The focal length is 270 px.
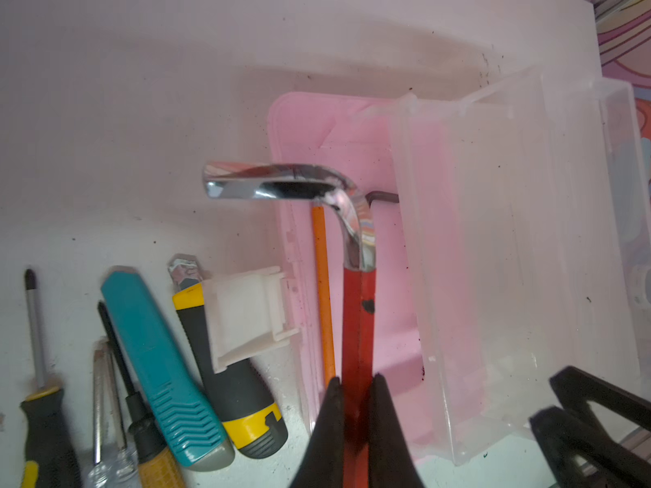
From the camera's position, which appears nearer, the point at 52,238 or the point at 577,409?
the point at 577,409

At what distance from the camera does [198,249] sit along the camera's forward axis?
235mm

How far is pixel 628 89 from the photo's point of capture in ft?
0.646

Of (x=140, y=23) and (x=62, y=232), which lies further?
(x=140, y=23)

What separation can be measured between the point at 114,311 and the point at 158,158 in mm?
112

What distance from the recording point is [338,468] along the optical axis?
62 mm

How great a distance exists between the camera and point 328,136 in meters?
0.248

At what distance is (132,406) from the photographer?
0.688 feet

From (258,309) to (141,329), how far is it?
9.8 centimetres

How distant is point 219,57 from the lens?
0.249m

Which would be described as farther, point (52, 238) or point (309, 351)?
point (52, 238)

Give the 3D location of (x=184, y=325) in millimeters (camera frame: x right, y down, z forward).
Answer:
(-106, 58, 220)

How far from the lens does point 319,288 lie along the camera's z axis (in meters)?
0.256

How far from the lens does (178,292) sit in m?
0.222

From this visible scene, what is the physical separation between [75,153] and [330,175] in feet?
0.751

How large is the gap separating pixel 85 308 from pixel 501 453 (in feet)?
1.490

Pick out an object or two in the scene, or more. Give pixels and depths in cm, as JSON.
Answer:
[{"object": "red hex key", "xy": [359, 317], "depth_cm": 8.4}, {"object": "teal knife", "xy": [159, 363], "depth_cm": 21.3}, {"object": "yellow-black knife", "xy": [231, 393], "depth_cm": 22.1}]

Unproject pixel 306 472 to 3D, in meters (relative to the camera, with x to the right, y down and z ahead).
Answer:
(-0.004, 0.046, 0.060)
